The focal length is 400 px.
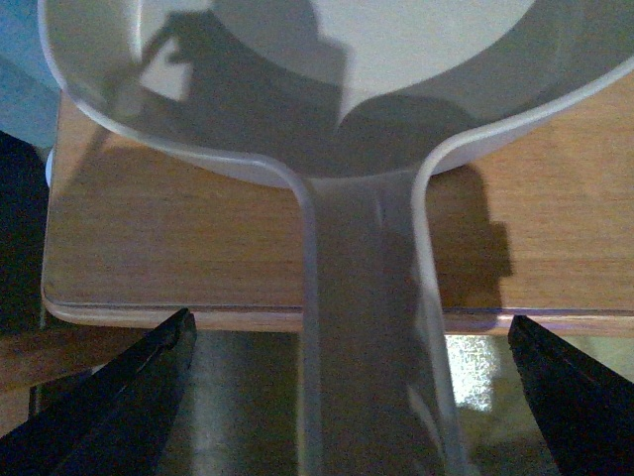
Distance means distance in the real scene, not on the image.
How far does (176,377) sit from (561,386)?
83mm

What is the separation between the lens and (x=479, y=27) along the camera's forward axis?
17.0 cm

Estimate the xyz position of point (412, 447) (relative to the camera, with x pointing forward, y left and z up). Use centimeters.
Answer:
(8.5, -2.1, -4.4)

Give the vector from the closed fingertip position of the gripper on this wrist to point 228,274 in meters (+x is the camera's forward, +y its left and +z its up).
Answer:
(0.066, 0.046, 0.008)

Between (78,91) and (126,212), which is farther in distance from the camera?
(126,212)

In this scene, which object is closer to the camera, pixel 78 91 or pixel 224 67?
pixel 78 91

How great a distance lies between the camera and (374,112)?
0.560ft

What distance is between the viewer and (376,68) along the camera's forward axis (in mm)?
174

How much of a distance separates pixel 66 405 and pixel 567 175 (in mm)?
175

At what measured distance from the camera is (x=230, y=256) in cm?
16.9

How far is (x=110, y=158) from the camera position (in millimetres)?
183

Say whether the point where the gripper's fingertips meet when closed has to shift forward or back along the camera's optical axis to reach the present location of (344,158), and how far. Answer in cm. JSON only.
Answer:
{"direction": "forward", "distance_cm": 6.6}

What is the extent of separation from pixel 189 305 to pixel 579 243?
158 millimetres

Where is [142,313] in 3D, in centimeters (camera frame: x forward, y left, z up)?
(17.1, 7.6, -3.1)

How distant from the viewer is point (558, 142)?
15.6cm

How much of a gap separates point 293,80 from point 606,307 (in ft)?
0.516

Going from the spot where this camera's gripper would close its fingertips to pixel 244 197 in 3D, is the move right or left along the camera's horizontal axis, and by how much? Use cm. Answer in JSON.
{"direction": "left", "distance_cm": 4.0}

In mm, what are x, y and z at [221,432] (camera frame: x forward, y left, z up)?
(682, 165, -328)

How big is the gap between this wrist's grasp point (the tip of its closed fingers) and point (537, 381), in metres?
0.045

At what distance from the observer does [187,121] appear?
0.174m

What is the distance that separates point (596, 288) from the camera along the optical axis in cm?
14.8

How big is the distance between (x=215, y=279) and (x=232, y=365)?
568mm

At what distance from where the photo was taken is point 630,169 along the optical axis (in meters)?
0.151

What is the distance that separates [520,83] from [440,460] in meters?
0.148
